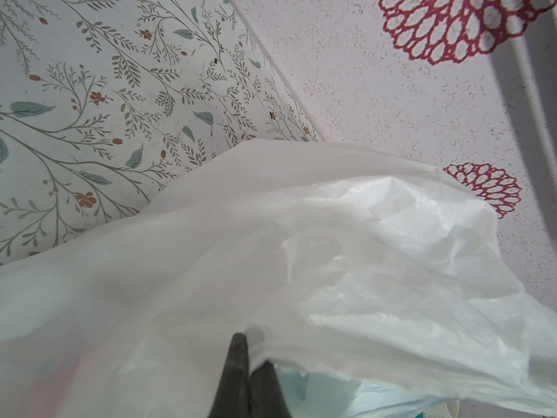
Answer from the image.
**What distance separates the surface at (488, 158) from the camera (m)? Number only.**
0.492

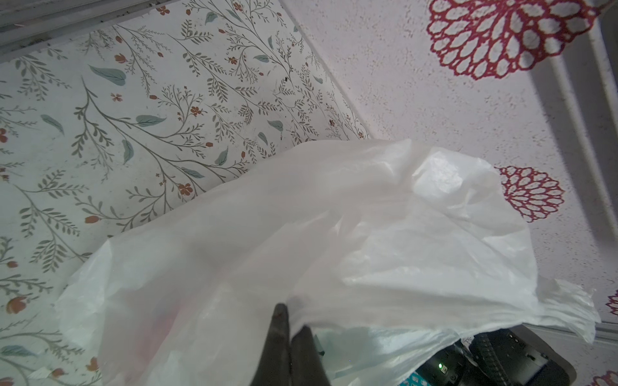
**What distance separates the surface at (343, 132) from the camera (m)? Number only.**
0.473

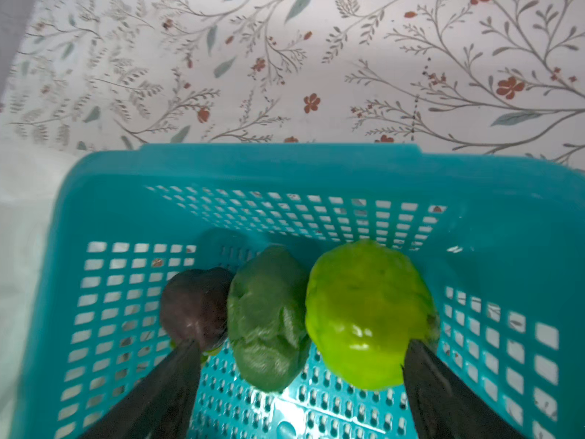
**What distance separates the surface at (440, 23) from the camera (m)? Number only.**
0.185

